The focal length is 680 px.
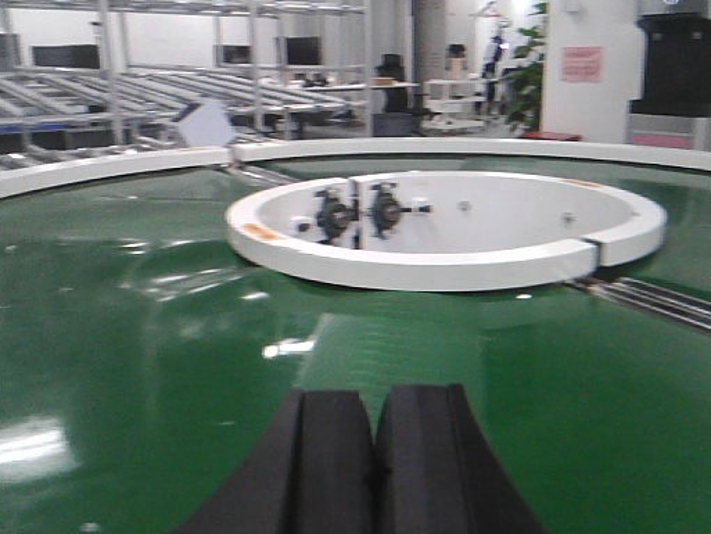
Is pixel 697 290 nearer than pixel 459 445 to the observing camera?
No

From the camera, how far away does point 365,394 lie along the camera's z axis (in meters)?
0.53

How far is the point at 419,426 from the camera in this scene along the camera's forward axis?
10.3cm

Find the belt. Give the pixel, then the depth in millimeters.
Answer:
(449, 269), 716 millimeters

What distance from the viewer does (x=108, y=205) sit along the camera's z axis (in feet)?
3.82

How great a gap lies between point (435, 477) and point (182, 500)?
346 mm

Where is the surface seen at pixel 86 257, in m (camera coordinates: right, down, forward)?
(-0.338, -0.012, 0.875)

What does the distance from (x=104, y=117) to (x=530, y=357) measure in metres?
1.89

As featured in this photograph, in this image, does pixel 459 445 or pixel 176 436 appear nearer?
pixel 459 445

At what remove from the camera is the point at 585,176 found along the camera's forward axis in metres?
1.43

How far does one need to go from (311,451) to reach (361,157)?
1618 mm

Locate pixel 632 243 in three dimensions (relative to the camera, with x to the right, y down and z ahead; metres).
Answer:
(0.332, -0.028, 0.810)

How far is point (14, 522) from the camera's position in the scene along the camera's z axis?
0.39 m

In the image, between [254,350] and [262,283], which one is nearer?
[254,350]

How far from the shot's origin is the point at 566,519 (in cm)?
38.0

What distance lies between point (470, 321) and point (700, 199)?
29.88 inches

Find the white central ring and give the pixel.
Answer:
(445, 228)

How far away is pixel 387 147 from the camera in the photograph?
1.71 meters

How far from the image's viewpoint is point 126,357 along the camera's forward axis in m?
0.59
